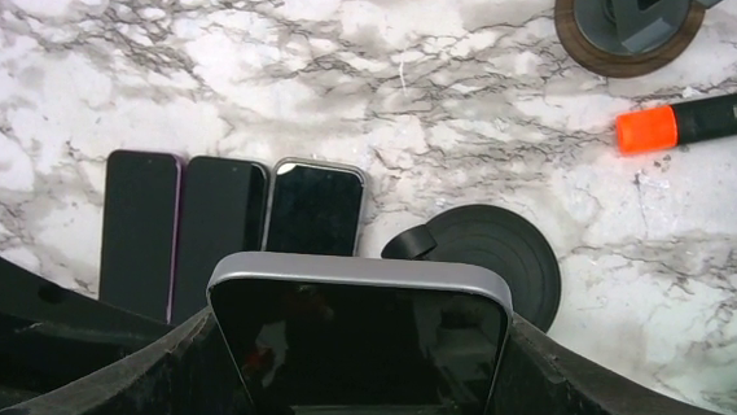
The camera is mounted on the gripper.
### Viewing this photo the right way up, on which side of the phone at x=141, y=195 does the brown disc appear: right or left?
Right

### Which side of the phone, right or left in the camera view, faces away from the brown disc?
Left

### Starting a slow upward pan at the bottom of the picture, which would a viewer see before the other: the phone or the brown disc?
The phone

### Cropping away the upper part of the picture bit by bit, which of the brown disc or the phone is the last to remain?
The phone

